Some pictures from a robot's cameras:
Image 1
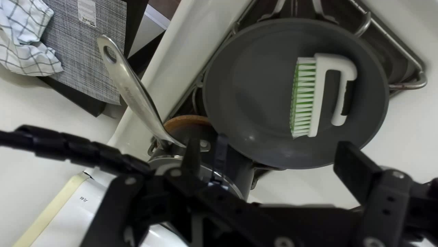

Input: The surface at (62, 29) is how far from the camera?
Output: ~0.618 metres.
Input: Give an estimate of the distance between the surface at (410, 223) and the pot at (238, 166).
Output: ~0.262 metres.
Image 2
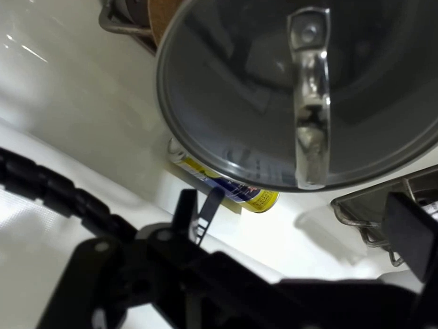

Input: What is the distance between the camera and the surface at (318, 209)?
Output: ~0.517 metres.
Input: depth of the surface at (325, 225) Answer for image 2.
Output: ~0.542 metres.
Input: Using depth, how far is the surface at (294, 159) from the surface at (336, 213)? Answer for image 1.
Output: ~0.272 metres.
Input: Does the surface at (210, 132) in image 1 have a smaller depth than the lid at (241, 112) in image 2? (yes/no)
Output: No.
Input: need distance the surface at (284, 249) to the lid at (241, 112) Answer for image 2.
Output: ~0.369 metres.
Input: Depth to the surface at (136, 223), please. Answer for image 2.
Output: ~0.288 metres.
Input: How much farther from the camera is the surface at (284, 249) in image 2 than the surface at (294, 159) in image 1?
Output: 0.188 metres.
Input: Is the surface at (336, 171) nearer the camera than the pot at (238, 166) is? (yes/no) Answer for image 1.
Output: Yes.
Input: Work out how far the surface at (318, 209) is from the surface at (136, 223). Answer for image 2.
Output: ~0.316 metres.
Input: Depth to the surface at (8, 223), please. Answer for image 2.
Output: ~0.236 metres.
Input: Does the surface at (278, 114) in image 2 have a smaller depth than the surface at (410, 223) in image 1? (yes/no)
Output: No.
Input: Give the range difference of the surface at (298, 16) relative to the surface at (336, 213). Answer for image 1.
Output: ~0.187 metres.
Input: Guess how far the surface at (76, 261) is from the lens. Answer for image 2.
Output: ~0.101 metres.
